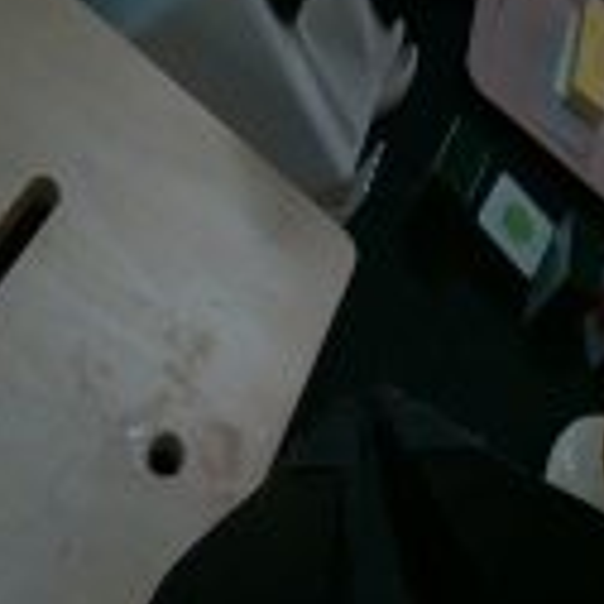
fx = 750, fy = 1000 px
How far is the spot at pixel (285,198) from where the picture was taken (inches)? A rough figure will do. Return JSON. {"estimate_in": 9}
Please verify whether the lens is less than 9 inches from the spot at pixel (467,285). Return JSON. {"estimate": false}
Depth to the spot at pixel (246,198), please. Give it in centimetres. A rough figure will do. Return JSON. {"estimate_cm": 23}
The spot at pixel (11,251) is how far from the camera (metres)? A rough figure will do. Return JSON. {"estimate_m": 0.21}
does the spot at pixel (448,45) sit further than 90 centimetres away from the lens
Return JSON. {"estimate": false}
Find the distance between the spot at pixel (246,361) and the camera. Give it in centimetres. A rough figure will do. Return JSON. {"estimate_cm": 20}
